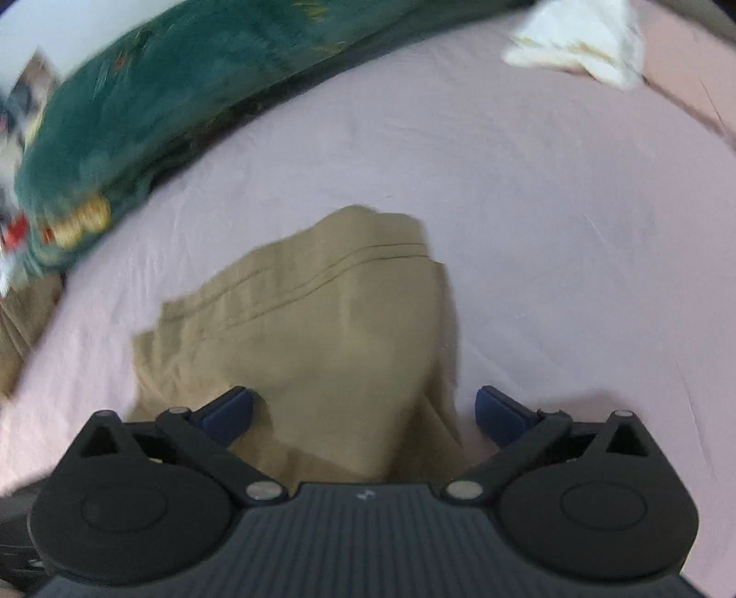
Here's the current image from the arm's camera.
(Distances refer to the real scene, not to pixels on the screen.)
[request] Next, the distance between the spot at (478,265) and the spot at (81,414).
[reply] 46.1cm
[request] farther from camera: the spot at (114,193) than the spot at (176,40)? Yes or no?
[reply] yes
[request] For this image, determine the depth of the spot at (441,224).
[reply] 22.0cm
